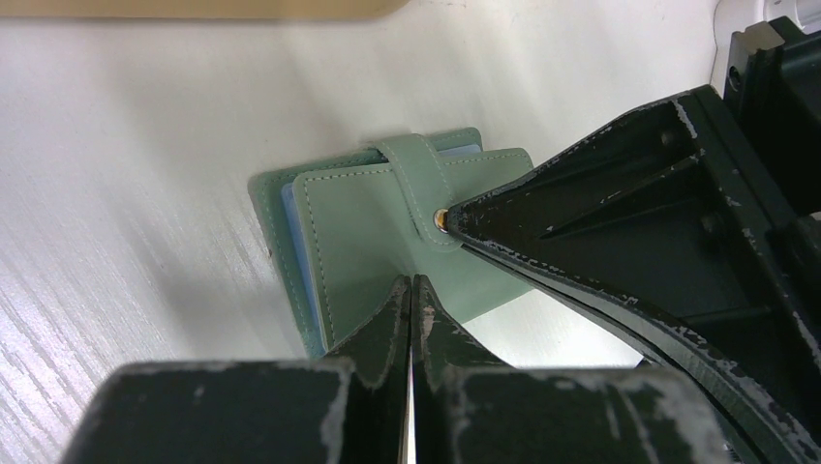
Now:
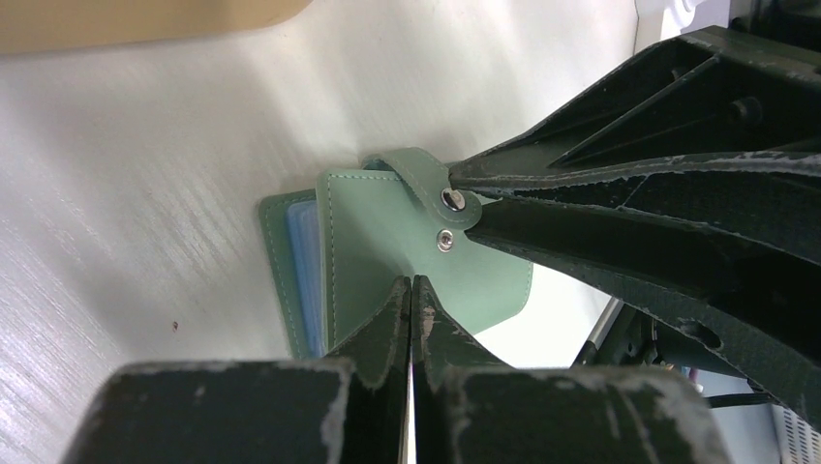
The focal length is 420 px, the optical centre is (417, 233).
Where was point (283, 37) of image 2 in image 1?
[383, 29]
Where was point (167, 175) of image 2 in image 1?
[280, 128]
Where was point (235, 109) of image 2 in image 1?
[338, 83]
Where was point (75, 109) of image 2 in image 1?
[221, 66]
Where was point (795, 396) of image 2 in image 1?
moved
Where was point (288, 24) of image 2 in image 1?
[388, 19]
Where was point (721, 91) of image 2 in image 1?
moved
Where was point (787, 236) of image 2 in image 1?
moved
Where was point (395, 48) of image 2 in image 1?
[476, 49]
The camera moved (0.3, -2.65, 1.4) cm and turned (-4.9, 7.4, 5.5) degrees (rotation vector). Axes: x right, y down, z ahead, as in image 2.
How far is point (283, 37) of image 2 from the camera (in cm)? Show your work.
Match in image 1: (383, 29)
Lens distortion: small
With the camera's turn undone = (383, 29) rotated by (4.9, -7.4, -5.5) degrees = (302, -15)
Shift in y = -15 - 37 = -52 px
Pixels from centre = -15 - 233 = -248 px
Depth = (focal length * move down - pixels from centre * move ahead) / shift = (420 * (-2.65) - (-248) * 1.4) / (-52) = (-1113 - (-347.2)) / (-52) = -765.8 / (-52) = 14.7 cm
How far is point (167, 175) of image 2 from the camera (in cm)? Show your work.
Match in image 1: (280, 128)
Lens distortion: small
With the camera's turn undone = (280, 128) rotated by (4.9, -7.4, -5.5) degrees = (200, 100)
Shift in y = 100 - 175 = -75 px
Pixels from centre = 100 - 233 = -133 px
Depth = (focal length * move down - pixels from centre * move ahead) / shift = (420 * (-2.65) - (-133) * 1.4) / (-75) = (-1113 - (-186.2)) / (-75) = -926.8 / (-75) = 12.4 cm
